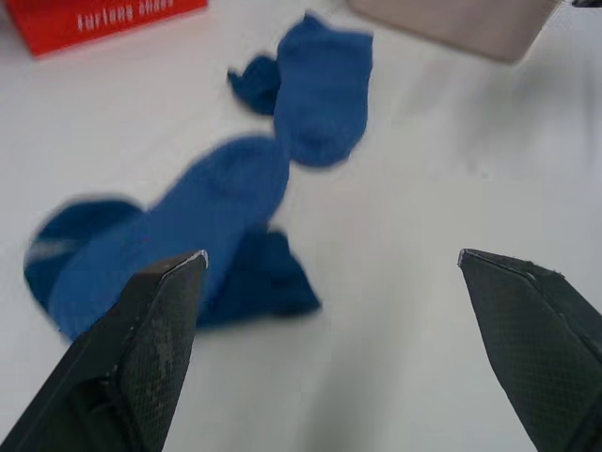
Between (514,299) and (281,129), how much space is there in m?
0.25

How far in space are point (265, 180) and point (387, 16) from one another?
29.5cm

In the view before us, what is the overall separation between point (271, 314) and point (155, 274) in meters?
0.14

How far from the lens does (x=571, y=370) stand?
6.0cm

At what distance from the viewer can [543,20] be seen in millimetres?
371

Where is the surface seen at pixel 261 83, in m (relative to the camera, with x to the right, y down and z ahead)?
(-0.038, -0.137, 0.356)

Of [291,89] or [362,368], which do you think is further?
[291,89]

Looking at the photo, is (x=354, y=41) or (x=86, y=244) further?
(x=354, y=41)

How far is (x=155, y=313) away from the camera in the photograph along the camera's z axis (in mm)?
68

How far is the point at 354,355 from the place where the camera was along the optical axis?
19.8 cm

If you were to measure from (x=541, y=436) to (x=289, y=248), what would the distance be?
172 mm

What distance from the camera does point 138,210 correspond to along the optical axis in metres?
0.25

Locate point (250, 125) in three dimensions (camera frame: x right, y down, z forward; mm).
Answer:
(-45, -89, 331)

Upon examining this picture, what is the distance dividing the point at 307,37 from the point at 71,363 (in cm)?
35.6

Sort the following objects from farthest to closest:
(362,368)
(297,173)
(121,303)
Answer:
(297,173)
(362,368)
(121,303)

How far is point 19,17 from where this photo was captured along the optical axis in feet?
1.09

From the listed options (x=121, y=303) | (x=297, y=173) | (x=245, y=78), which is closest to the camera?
(x=121, y=303)

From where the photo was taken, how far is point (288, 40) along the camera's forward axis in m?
0.36

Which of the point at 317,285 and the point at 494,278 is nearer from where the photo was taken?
the point at 494,278

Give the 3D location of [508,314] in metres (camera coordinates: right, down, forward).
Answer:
(0.045, 0.019, 0.079)

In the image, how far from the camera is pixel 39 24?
13.77 inches

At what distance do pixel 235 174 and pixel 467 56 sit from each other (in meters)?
0.33

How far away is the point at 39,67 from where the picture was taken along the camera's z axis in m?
0.38
